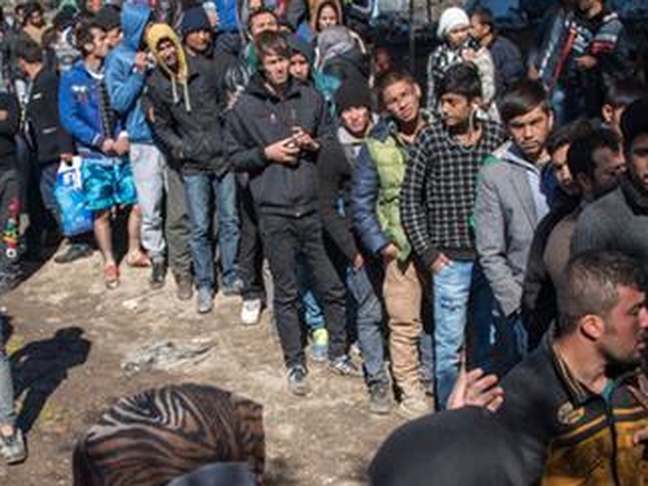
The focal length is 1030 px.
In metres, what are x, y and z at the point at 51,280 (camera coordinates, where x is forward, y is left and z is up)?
(9.80, 2.61, -0.36)

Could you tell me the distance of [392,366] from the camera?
6773 millimetres

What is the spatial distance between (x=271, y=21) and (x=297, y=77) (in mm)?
1464

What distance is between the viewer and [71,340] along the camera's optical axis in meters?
8.38

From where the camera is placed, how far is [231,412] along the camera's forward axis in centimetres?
196

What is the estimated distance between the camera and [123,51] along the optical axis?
8.98 meters

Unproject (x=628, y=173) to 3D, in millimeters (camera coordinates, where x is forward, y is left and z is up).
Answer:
(4267, -1253, 283)

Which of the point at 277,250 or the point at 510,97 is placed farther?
the point at 277,250

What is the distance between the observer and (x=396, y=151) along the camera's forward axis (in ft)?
20.6

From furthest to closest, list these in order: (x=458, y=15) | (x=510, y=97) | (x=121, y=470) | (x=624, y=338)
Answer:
(x=458, y=15) → (x=510, y=97) → (x=624, y=338) → (x=121, y=470)

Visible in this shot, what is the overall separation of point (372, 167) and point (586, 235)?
223 cm

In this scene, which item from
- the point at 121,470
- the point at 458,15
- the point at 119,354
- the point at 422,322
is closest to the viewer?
the point at 121,470

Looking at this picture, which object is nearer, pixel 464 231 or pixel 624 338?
pixel 624 338

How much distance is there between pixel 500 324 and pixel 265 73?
7.59 feet

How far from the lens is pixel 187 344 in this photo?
25.9 ft

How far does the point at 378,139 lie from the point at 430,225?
66 centimetres

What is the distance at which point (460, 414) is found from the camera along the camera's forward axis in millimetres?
2024

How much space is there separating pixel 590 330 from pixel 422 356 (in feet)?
12.6

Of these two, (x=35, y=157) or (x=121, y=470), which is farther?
(x=35, y=157)

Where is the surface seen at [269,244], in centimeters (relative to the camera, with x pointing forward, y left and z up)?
(696, 37, -1)

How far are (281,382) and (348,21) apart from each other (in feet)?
18.3

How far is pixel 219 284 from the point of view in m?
8.97

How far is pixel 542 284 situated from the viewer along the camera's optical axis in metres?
4.67
